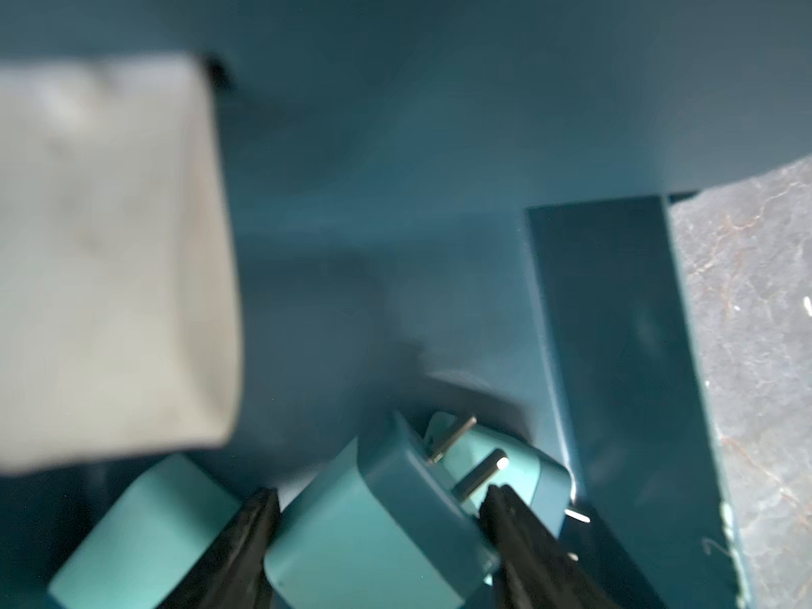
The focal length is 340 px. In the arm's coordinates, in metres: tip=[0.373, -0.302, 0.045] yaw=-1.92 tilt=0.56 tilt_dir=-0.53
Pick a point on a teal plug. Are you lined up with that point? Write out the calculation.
Teal plug: pixel (372, 516)
Where the gripper would land: (380, 500)
Gap right in the image ≈ -0.004 m
Gap up in the image ≈ 0.006 m (as if seen from straight overhead; perspective puts the point's pixel below the landing spot)
Image right, in the arm's axes = (cos(yaw), sin(yaw)) = (cos(-1.92), sin(-1.92)) = (-0.342, -0.940)
Image up, in the arm's axes = (-sin(yaw), cos(yaw)) = (0.940, -0.342)
Move = gap right × image right + gap up × image up = -0.004 × (-0.342, -0.940) + 0.006 × (0.940, -0.342) = (0.007, 0.002) m
Goal = tip + move = (0.373, -0.302) + (0.007, 0.002) = (0.380, -0.300) m
Distance to move = √(0.007² + 0.002²) = 0.007 m
Lined up (within 0.02 m)? 0.007 < 0.02, so yes
